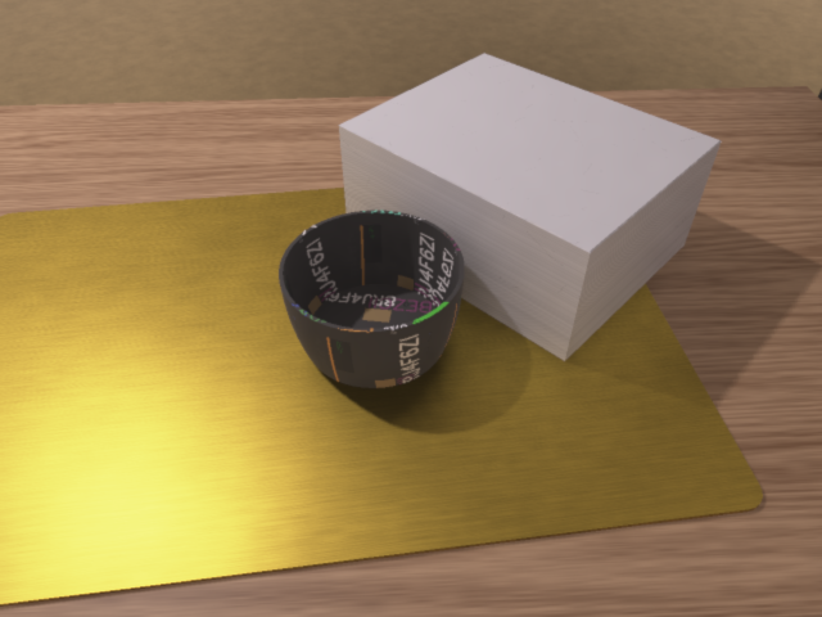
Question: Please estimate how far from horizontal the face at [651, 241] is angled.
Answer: 90 degrees.

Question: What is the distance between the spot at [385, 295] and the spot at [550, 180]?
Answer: 145 mm.

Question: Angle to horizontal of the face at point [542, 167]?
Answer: 0 degrees.

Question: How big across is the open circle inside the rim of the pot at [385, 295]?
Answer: 114 mm.

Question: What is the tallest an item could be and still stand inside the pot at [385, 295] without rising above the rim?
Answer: 60 mm.

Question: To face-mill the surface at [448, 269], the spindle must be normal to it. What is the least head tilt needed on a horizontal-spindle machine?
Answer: 5 degrees.

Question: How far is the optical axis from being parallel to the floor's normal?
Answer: 46 degrees.

